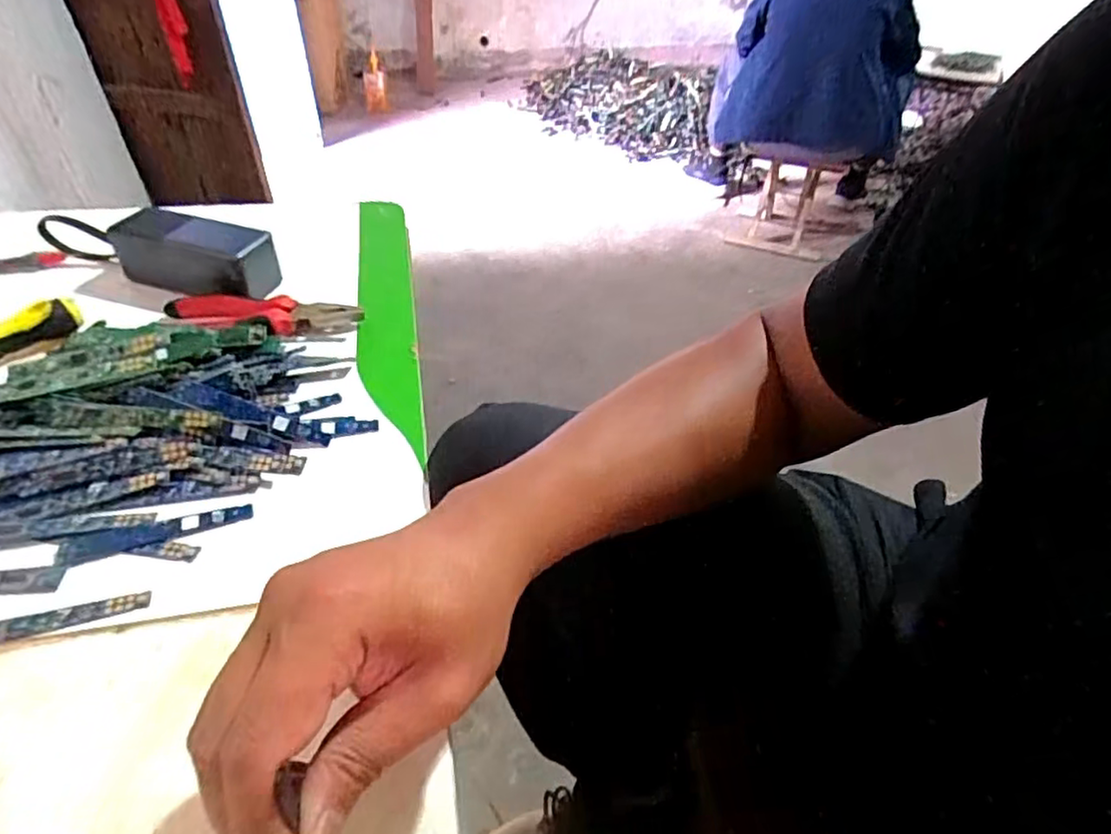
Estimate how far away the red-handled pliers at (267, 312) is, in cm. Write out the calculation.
Edge pixels: (166, 314), (363, 314)
Actual span across the view: about 16.1 cm
Apparent span = 363 - 166 = 197 px
Focal length: about 640 px
Distance from the camera = focal length * actual span / apparent span = 640 * 16.1 / 197 = 52.3 cm
